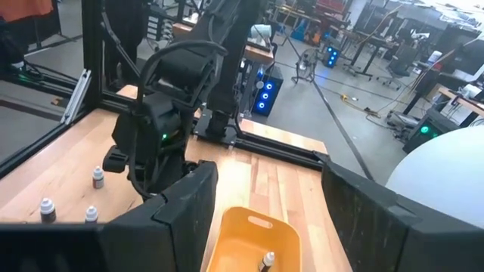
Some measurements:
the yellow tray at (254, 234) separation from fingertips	40.8 cm
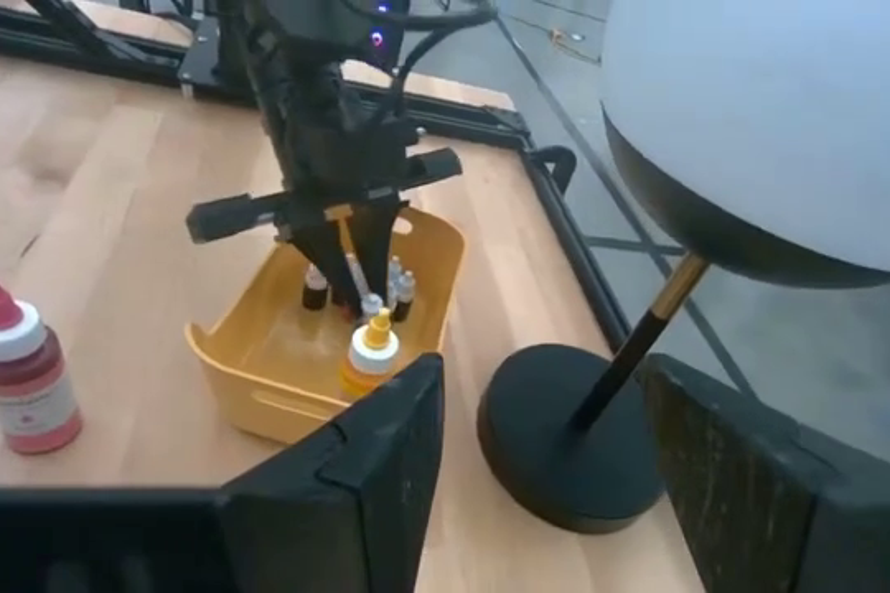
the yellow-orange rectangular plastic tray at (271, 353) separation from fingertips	33.0 cm
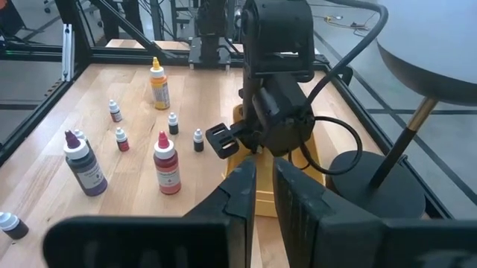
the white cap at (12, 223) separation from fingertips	36.9 cm
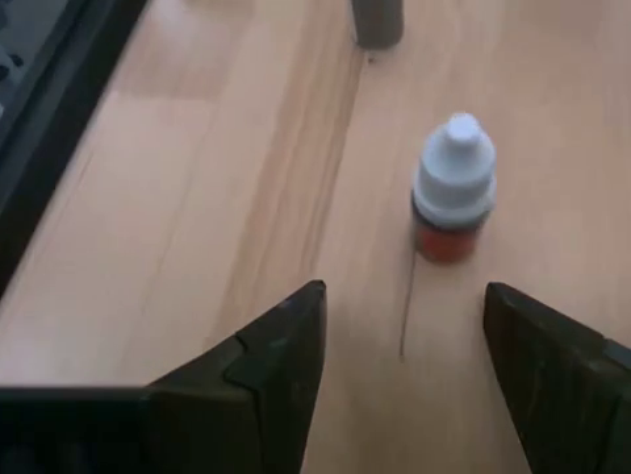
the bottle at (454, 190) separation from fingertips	3.9 cm
